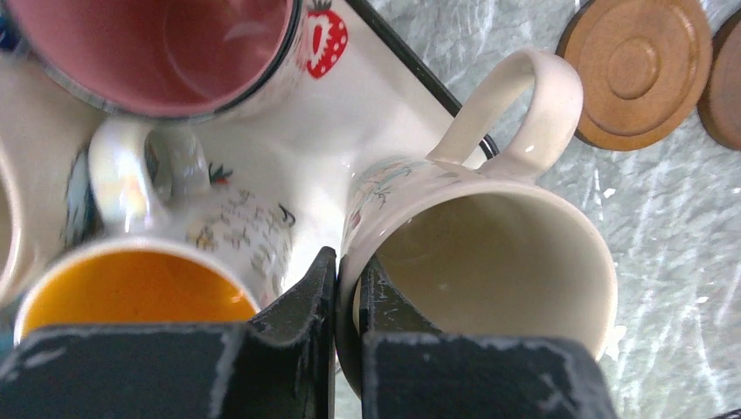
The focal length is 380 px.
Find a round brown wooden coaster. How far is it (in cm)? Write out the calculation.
Pixel: (718, 106)
Opposite edges: (719, 30), (719, 142)
Apparent size = 142 - 30 = 112 px
Actual size ~ 7.8 cm
Distance = focal length * actual size / apparent size = 380 * 7.8 / 112 = 26.5 cm
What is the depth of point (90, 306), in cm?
15.9
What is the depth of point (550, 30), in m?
0.247
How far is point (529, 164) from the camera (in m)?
0.123
